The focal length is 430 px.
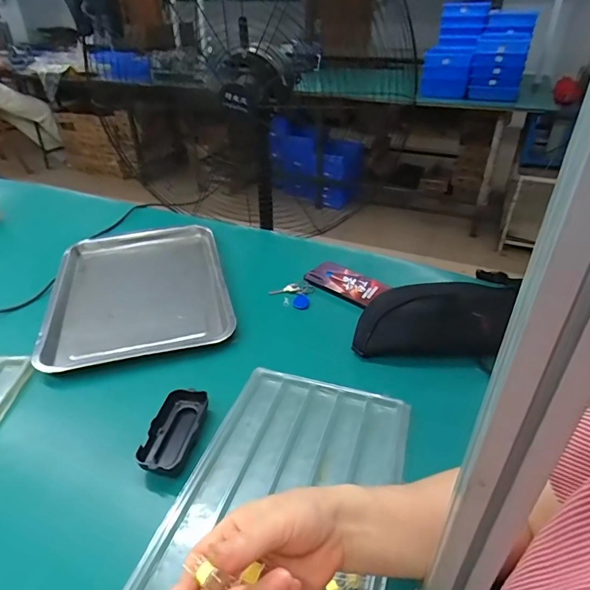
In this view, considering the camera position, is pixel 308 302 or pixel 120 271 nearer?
pixel 308 302

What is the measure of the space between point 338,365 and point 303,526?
0.35 meters

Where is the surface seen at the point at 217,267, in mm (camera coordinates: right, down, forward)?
(-143, -51, 788)

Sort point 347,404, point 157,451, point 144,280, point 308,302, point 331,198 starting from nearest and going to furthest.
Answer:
point 157,451 < point 347,404 < point 308,302 < point 144,280 < point 331,198

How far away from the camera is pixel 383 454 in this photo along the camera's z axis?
49.4cm

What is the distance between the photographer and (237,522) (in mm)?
290

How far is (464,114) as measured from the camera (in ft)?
7.30

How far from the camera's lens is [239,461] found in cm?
48.6

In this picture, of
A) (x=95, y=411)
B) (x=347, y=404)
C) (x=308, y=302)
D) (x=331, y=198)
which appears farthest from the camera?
(x=331, y=198)

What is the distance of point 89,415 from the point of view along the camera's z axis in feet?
1.99

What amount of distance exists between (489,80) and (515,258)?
913 millimetres

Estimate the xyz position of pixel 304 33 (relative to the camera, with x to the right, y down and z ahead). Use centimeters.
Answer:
(5.0, -140.3, 229.6)

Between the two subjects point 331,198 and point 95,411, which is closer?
point 95,411

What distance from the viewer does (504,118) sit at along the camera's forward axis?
212.7 centimetres

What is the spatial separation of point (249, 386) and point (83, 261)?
47.6 centimetres

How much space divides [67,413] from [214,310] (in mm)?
253

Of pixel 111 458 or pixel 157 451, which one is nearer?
pixel 157 451

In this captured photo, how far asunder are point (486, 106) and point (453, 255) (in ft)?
2.45

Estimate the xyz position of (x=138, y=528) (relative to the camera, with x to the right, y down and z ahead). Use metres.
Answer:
(-0.219, 0.328, 0.600)

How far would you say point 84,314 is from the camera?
0.71m

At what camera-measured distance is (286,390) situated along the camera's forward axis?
1.842 ft

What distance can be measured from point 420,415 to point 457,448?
0.06 m

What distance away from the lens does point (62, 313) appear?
0.69 meters
